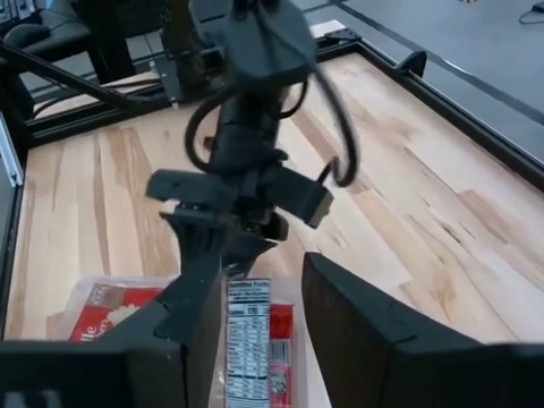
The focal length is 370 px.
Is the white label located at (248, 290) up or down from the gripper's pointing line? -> down
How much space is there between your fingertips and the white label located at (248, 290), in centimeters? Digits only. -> 26
